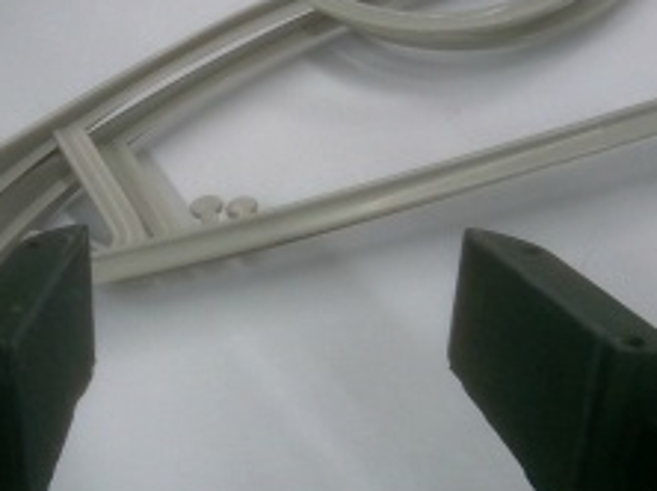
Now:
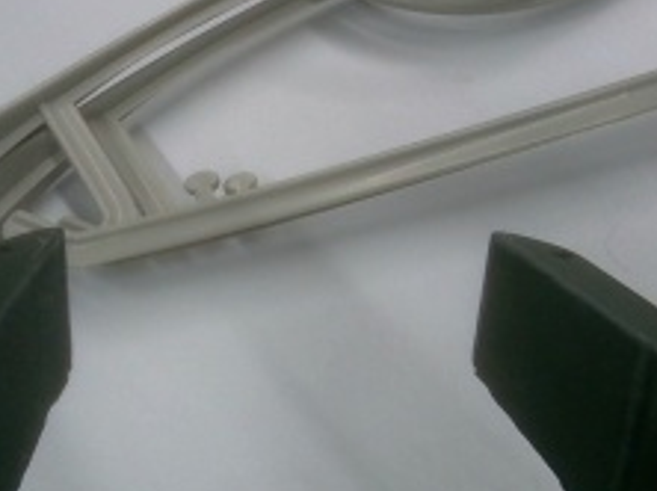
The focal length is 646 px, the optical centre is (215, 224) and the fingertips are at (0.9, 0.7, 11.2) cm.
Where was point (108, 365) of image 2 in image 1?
[117, 376]
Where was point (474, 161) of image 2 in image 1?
[463, 187]
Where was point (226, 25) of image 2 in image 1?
[228, 56]
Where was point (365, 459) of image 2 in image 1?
[360, 465]
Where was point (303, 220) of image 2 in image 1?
[301, 242]
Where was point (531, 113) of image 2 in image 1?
[516, 144]
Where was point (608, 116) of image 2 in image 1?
[588, 148]
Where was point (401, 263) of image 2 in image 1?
[395, 282]
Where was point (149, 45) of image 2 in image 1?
[156, 75]
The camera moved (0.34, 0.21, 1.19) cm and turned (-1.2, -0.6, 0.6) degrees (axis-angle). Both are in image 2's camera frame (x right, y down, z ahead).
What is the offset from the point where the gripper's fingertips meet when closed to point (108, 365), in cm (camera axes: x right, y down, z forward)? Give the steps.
In image 1: (117, 376)
Lens distortion: small
Without the rotation = (117, 376) rotated by (1.2, 0.6, -0.6) degrees = (126, 363)
Shift in x = 126 - 108 = 18 px
Pixels from centre = 126 - 215 = -89 px
Depth = (focal length * move right - pixels from centre * move ahead) / shift = (646 * 0.34 - (-89) * 1.19) / 18 = (219.64 - (-105.91)) / 18 = 325.55 / 18 = 18.1 cm
Right of the camera = (x - centre x) * depth / focal length = (108 - 215) * 18.1 / 646 = -3.0 cm
Down from the camera = (y - centre y) * depth / focal length = (365 - 224) * 18.1 / 646 = 4.0 cm
From the fingertips = (right, down, depth) - fingertips = (-3.0, 4.0, 18.1) - (0.9, 0.7, 11.2) = (-3.9, 3.3, 6.9) cm
Would the fingertips close on that exact spot? no
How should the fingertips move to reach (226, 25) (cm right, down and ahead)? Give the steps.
In image 1: (228, 56)
Lens distortion: small
Without the rotation = (228, 56) rotated by (1.2, 0.6, -0.6) degrees = (233, 41)
Shift in y = 41 - 25 = 16 px
Pixels from centre = 41 - 224 = -183 px
Depth = (focal length * move down - pixels from centre * move ahead) / shift = (646 * 0.21 - (-183) * 1.19) / 16 = (135.66 - (-217.77)) / 16 = 353.43 / 16 = 22.1 cm
Right of the camera = (x - centre x) * depth / focal length = (226 - 215) * 22.1 / 646 = 0.4 cm
Down from the camera = (y - centre y) * depth / focal length = (25 - 224) * 22.1 / 646 = -6.8 cm
From the fingertips = (right, down, depth) - fingertips = (0.4, -6.8, 22.1) - (0.9, 0.7, 11.2) = (-0.5, -7.5, 10.9) cm
Would the fingertips close on that exact spot? no
